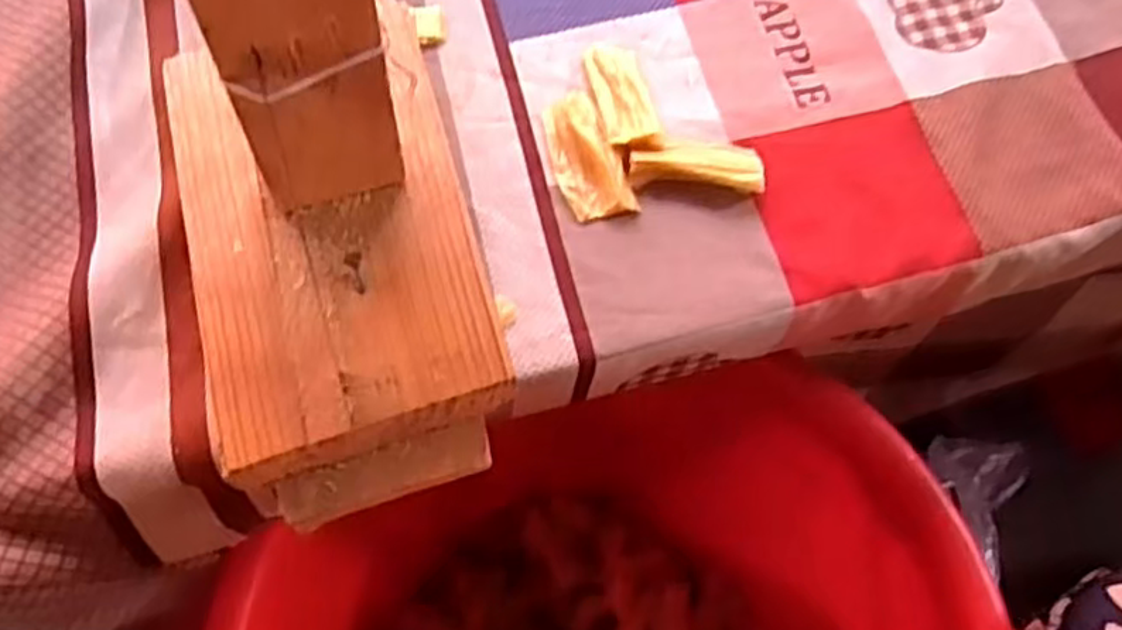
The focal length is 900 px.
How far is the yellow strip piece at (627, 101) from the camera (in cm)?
35.7
